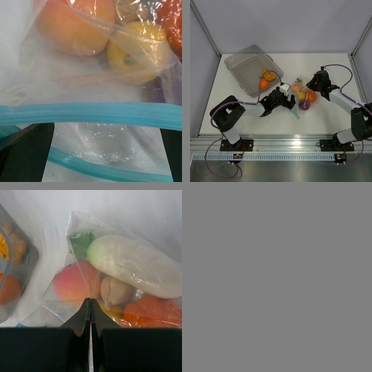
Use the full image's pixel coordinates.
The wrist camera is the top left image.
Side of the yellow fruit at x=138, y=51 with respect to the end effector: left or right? Going by the photo, right.
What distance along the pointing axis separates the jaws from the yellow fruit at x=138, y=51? 2.8 in from the fingertips.
